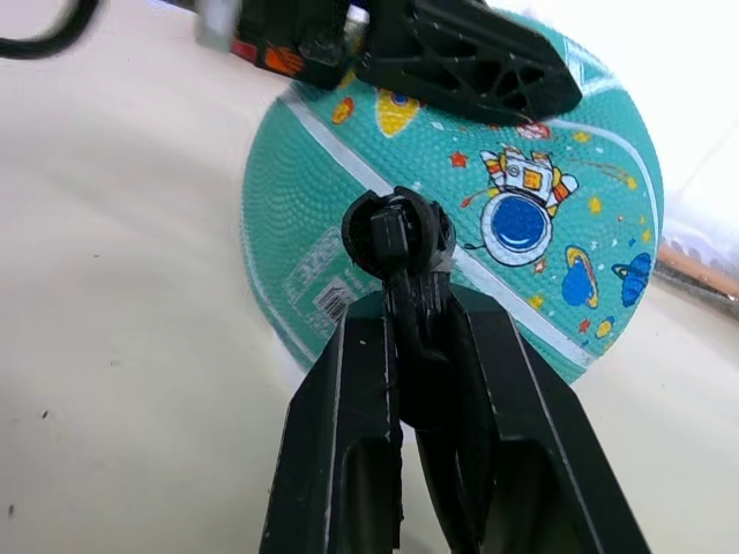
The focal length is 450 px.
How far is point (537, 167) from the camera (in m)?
0.14
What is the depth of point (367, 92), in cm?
14.2
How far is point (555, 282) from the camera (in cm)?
13.4
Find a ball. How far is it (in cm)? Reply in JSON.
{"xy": [552, 202], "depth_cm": 13.5}
